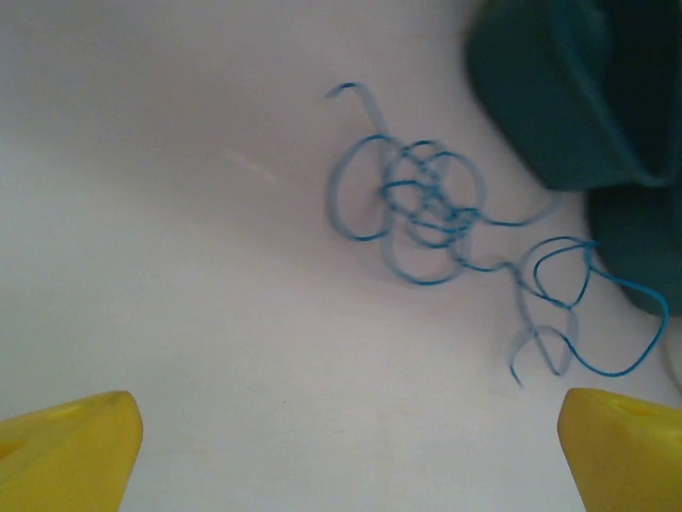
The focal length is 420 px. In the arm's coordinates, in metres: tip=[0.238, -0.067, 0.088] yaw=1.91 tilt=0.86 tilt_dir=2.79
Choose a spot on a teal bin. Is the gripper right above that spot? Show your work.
Teal bin: at (573, 77)
Where the gripper would land: (224, 380)
Error right in the picture ≈ 0.155 m
Error up in the picture ≈ 0.146 m
Picture right, in the arm's axes = (cos(yaw), sin(yaw)) = (cos(1.91), sin(1.91)) = (-0.333, 0.943)
Picture up, in the arm's axes = (-sin(yaw), cos(yaw)) = (-0.943, -0.333)
Move = error right × picture right + error up × picture up = 0.155 × (-0.333, 0.943) + 0.146 × (-0.943, -0.333) = (-0.189, 0.098) m
New position = tip + move = (0.238, -0.067) + (-0.189, 0.098) = (0.049, 0.031) m
Distance to move = √((-0.189)² + 0.098²) = 0.213 m
Lined up (within 0.02 m)? 0.213 ≥ 0.02, so no
